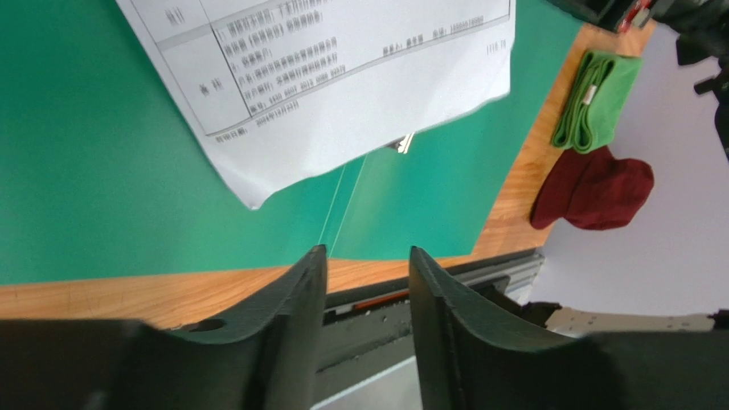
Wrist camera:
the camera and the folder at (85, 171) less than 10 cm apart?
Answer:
No.
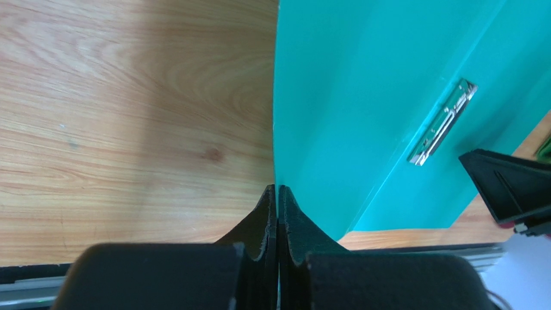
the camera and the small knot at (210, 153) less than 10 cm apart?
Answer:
No.
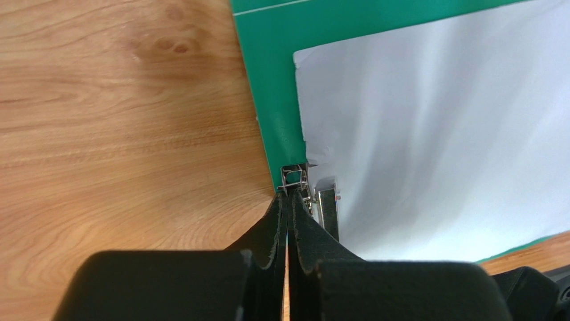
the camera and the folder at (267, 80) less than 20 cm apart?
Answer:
Yes.
